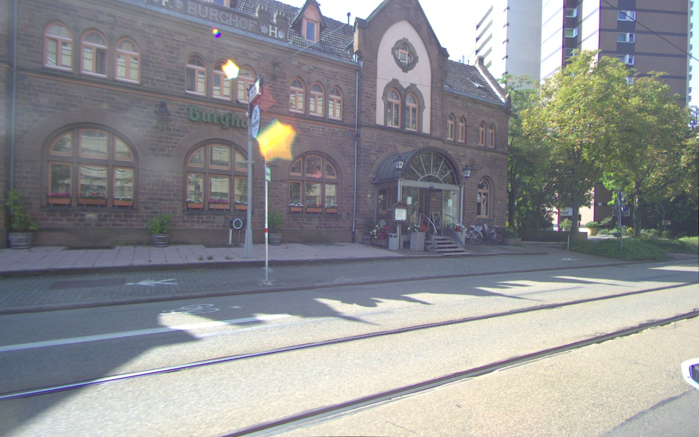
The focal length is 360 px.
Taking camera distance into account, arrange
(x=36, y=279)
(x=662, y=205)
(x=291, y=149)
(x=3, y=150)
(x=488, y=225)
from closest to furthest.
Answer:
(x=36, y=279) < (x=3, y=150) < (x=291, y=149) < (x=488, y=225) < (x=662, y=205)

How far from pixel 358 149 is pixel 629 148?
14.2 metres

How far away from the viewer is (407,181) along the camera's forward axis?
50.2 ft

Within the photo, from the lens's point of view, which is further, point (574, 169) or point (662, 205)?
point (662, 205)

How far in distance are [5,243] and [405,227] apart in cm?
1503

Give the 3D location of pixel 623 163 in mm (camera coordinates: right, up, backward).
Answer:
(16834, 3432, -22213)

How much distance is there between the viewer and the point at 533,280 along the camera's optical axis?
9.59m

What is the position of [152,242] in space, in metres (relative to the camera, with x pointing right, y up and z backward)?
(-6.76, -0.69, -12.13)

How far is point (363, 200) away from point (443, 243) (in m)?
4.06

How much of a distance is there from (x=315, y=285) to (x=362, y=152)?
9.23 metres

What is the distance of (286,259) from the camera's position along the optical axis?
10.9m

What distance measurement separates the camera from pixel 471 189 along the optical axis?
20.7 meters

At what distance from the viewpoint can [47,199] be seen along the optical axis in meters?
11.2

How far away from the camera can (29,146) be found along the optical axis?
10956 millimetres

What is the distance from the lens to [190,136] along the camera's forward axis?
43.4 feet

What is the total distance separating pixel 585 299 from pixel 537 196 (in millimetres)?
27746

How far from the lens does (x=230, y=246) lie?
41.9ft

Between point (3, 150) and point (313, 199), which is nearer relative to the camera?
point (3, 150)

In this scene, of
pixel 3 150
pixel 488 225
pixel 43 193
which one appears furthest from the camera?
pixel 488 225

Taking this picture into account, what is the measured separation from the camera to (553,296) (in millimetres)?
7513

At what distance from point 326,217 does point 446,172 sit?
5.93m

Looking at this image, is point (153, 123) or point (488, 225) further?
point (488, 225)

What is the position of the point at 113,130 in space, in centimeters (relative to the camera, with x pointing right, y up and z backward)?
(-808, 294, -1212)
